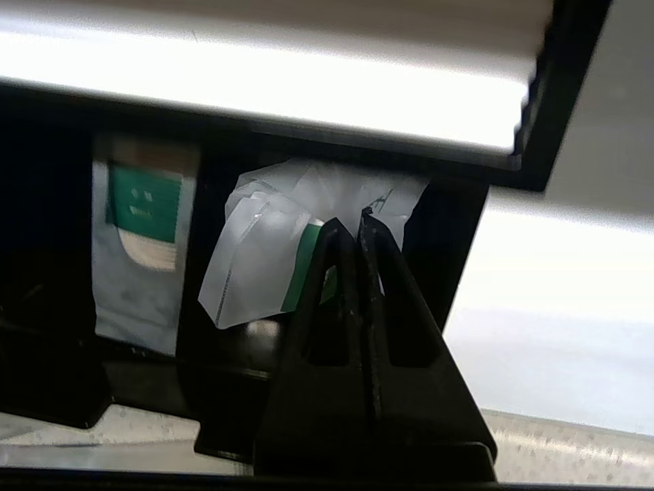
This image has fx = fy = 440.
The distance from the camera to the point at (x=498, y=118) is 94 millimetres.
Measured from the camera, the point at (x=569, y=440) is 218 millimetres away.
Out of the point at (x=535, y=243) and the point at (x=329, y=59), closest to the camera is the point at (x=329, y=59).
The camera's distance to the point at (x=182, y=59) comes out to 94 millimetres.
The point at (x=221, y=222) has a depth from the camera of 166 millimetres.
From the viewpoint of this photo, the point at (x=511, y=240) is 302 millimetres away.
